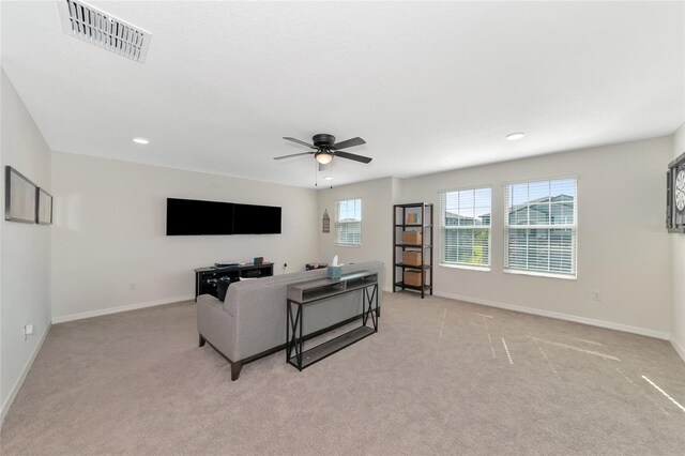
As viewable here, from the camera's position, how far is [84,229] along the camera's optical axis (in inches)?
162

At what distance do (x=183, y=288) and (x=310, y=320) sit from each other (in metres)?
3.43

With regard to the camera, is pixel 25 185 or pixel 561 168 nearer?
pixel 25 185

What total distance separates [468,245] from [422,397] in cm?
356

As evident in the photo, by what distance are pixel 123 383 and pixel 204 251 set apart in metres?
3.31

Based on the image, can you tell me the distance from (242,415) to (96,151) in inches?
175

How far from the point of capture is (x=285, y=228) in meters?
6.83

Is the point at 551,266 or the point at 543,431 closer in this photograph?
the point at 543,431

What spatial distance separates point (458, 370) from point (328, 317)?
1526mm

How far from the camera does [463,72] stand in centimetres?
198

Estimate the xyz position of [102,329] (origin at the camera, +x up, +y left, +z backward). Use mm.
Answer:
(-1400, 3325, -3621)

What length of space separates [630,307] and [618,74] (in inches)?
127

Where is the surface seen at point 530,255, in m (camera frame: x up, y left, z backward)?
(-0.46, -3.13, -4.37)

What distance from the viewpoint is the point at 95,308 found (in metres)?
4.20

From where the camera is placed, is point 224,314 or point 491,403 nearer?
point 491,403

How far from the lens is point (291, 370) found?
2.58 m

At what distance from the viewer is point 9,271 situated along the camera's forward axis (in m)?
2.11

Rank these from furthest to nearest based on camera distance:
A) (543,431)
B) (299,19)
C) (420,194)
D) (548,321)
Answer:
(420,194) → (548,321) → (543,431) → (299,19)

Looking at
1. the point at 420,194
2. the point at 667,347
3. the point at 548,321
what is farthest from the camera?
the point at 420,194

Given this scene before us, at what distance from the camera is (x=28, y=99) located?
7.92 ft

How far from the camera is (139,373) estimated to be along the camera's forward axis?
2523mm

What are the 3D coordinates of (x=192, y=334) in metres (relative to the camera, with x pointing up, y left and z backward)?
(-1.40, 1.98, -3.44)

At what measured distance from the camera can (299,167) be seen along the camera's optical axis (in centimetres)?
501
